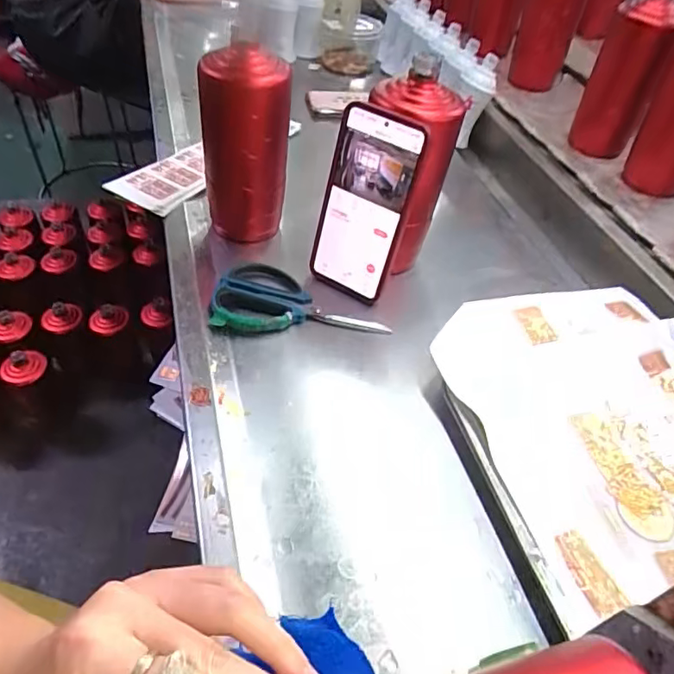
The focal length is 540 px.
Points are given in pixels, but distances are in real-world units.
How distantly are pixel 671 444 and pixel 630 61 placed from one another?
1.730 feet

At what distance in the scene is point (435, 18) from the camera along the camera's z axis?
3.244 feet

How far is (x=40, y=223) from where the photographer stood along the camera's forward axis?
1.278 m

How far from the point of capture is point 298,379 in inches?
18.35

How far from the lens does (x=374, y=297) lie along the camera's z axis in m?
0.531

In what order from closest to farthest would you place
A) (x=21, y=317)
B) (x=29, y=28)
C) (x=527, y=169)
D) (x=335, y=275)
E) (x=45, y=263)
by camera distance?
(x=335, y=275), (x=527, y=169), (x=21, y=317), (x=45, y=263), (x=29, y=28)

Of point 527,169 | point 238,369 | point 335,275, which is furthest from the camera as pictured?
point 527,169

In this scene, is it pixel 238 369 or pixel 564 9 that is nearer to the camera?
pixel 238 369

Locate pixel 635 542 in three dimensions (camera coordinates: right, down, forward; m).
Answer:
(0.211, 0.146, 0.387)

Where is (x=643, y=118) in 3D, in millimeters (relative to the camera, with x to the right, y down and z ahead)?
(392, -279, 722)

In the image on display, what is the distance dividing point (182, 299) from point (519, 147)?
0.547 meters

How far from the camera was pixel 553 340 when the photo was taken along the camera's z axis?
49.2cm

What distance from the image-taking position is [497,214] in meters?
0.711

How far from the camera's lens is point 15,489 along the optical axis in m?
0.978

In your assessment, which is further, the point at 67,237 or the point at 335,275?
the point at 67,237

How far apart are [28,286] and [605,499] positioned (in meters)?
1.166

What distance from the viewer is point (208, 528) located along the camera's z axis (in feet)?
1.167

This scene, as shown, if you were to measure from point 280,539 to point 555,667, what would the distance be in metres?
0.192

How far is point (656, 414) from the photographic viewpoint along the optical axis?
18.55 inches

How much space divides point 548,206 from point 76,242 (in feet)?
3.342

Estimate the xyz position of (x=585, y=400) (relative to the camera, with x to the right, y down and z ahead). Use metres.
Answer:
(0.211, 0.055, 0.469)

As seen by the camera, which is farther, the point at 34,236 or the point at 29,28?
the point at 29,28

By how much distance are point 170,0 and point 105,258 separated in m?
0.549
